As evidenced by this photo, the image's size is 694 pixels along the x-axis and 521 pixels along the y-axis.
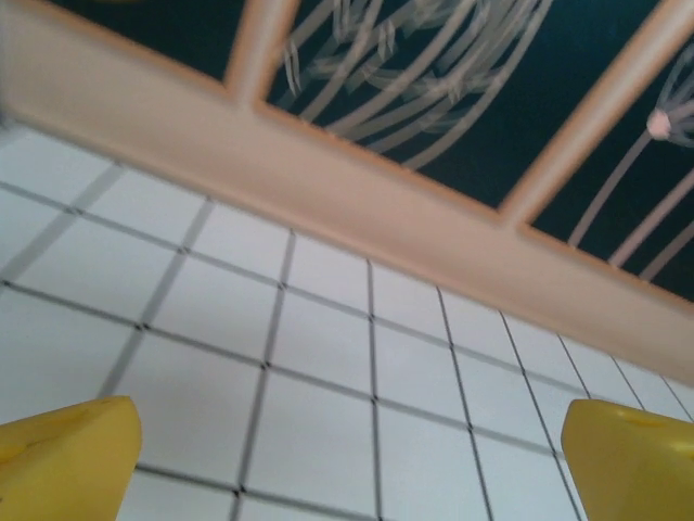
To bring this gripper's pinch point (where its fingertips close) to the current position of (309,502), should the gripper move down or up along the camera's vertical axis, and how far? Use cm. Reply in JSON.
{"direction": "down", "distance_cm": 12.5}

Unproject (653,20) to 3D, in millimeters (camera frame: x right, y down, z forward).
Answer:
(293, -231, 404)

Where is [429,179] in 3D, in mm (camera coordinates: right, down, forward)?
(100, -98, 505)

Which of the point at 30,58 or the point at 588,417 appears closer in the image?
the point at 588,417

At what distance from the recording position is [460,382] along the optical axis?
43.8cm

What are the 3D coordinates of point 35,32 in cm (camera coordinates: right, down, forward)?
(-30.8, -22.9, 42.3)

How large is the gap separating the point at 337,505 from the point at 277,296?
19.2 centimetres

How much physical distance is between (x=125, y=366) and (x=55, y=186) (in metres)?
0.208

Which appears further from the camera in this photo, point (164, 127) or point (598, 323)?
point (598, 323)

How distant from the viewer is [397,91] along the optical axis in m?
0.449

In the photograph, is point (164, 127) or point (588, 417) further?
point (164, 127)

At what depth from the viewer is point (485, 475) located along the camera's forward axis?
0.364 meters

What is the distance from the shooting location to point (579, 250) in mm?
557

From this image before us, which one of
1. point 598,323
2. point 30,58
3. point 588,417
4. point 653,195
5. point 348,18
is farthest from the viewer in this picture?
point 598,323

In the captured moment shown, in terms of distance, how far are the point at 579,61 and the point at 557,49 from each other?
2.7 centimetres

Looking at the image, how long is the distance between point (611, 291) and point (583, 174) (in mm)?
196

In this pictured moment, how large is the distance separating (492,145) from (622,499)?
456 mm

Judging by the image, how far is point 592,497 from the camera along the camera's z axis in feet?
0.275

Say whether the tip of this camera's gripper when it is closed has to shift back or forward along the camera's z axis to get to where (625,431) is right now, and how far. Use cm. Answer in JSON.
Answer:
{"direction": "back", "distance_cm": 1.9}

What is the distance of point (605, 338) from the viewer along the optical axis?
637mm

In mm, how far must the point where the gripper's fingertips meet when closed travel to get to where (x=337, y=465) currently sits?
247

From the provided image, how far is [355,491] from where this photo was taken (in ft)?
0.996

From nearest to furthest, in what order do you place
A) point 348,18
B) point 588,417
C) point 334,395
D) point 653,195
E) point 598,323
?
1. point 588,417
2. point 334,395
3. point 348,18
4. point 653,195
5. point 598,323

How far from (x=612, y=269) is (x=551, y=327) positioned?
111mm

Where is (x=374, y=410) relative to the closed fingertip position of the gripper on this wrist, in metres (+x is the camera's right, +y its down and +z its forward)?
(0.024, 0.091, 0.271)

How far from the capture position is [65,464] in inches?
2.80

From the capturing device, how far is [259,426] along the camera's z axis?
30.9 cm
